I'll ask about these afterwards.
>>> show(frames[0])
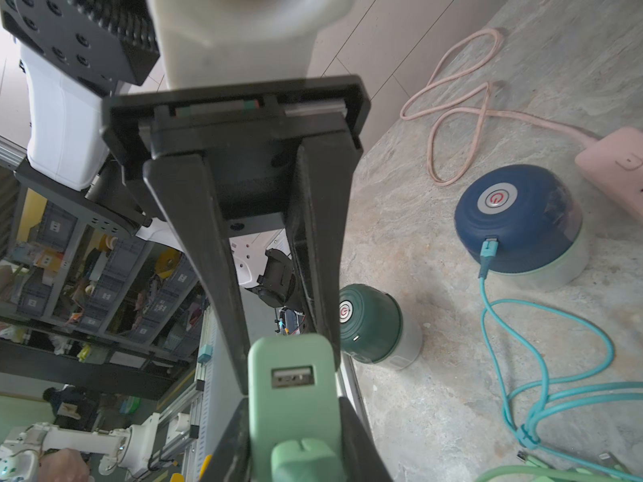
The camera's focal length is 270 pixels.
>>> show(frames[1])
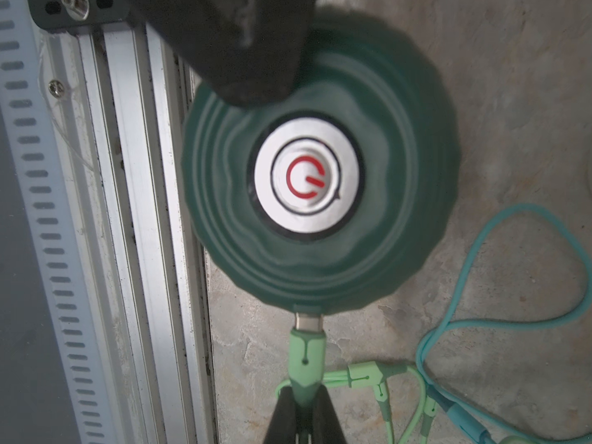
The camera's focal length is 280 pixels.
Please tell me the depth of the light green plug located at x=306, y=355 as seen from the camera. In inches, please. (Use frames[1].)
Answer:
It's 3.1 inches away.
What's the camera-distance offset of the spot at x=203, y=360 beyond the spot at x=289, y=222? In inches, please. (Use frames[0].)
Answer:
26.5 inches farther.
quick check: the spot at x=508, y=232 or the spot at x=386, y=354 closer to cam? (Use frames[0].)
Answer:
The closer one is the spot at x=508, y=232.
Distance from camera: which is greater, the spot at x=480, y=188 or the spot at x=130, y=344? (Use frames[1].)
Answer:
The spot at x=130, y=344 is the more distant one.
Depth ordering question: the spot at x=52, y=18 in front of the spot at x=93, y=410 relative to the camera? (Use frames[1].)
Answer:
yes
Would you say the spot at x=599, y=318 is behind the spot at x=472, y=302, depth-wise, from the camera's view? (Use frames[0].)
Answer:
no
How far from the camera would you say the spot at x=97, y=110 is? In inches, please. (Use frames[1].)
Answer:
The depth is 7.9 inches.
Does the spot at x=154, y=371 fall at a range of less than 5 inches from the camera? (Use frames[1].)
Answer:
no
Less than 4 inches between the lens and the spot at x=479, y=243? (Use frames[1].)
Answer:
no
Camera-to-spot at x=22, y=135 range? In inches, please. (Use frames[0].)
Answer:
I'd estimate 21.3 inches.
